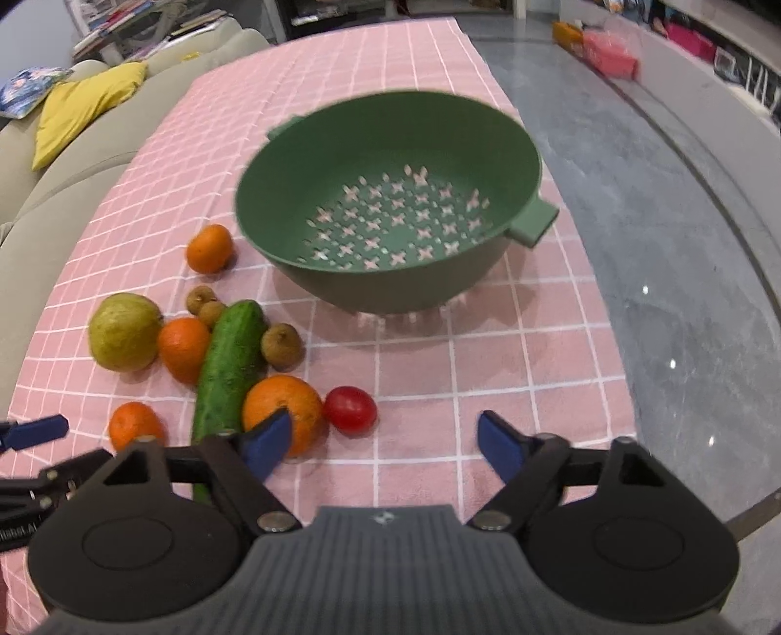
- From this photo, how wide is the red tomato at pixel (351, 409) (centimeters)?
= 3.0
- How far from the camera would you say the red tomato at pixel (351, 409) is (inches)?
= 7.6
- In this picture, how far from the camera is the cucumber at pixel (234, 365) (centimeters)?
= 20.7
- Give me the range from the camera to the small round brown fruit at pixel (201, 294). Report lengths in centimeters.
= 25.7
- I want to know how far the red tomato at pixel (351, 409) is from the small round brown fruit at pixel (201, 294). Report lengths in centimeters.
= 15.7
